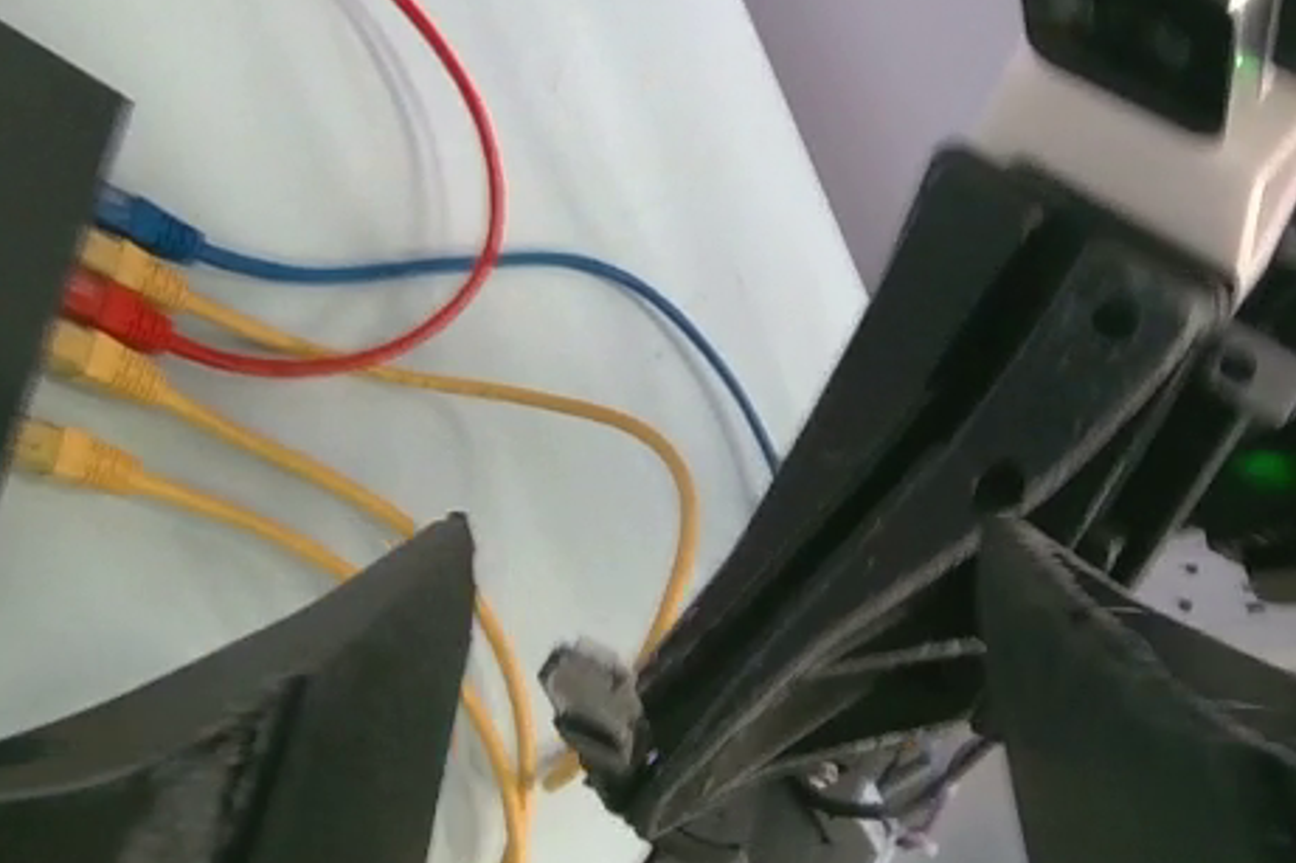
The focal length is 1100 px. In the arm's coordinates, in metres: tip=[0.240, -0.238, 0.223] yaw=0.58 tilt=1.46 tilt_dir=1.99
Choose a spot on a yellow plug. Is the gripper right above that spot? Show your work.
Yellow plug: at (113, 257)
Where the gripper would land: (10, 743)
Gap right in the image ~ -0.017 m, after correcting for the viewing angle (in raw pixels, the point is right of the landing spot)
Gap up in the image ~ 0.125 m
Image right, in the arm's axes = (cos(yaw), sin(yaw)) = (cos(0.58), sin(0.58)) = (0.836, 0.548)
Image up, in the arm's axes = (-sin(yaw), cos(yaw)) = (-0.548, 0.836)
Move = gap right * image right + gap up * image up = -0.017 * (0.836, 0.548) + 0.125 * (-0.548, 0.836) = (-0.083, 0.095) m
Goal = tip + move = (0.240, -0.238) + (-0.083, 0.095) = (0.157, -0.143) m
Length of the move = sqrt((-0.083)**2 + 0.095**2) = 0.126 m
Lined up (within 0.02 m)? 0.126 >= 0.02, so no
